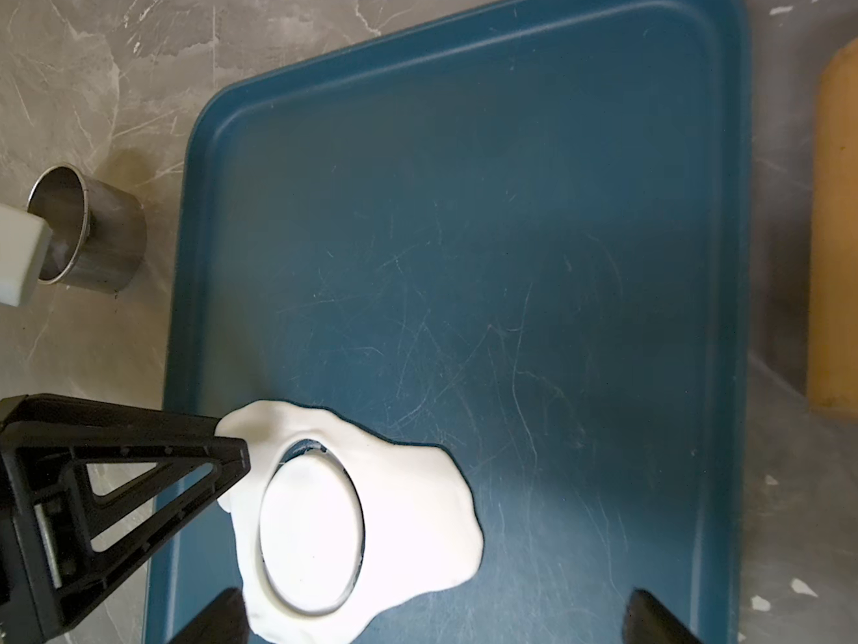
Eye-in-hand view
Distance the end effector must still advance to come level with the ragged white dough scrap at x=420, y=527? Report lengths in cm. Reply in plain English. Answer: Close to 7.4 centimetres.
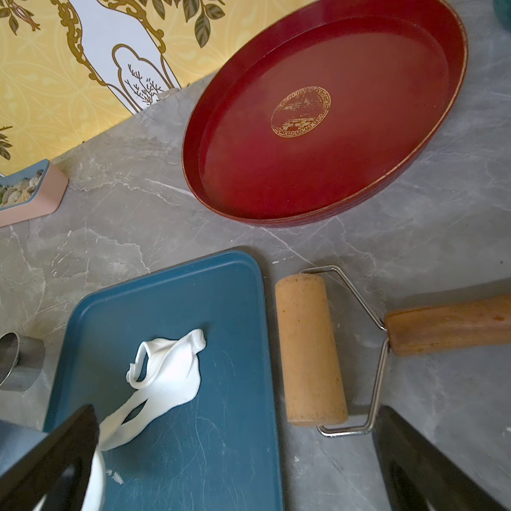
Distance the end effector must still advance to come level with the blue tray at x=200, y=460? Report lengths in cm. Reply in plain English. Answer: Close to 7.7 centimetres.
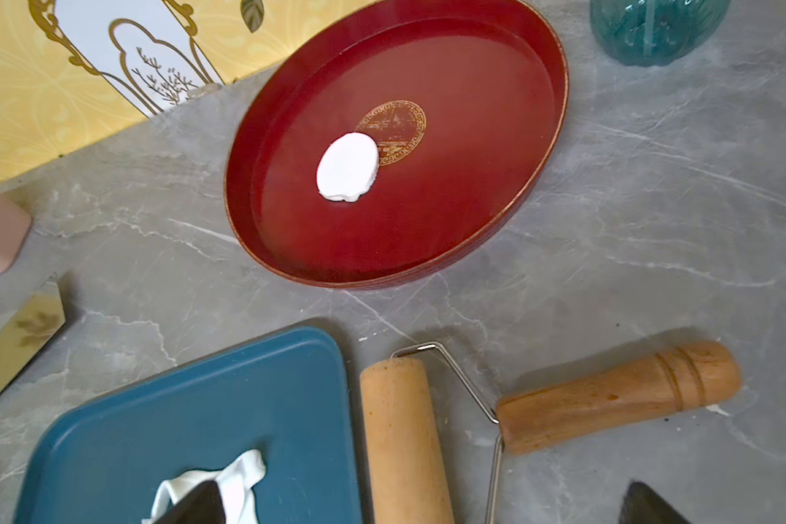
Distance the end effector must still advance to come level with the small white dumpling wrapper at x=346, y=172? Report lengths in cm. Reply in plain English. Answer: Close to 28.9 centimetres.
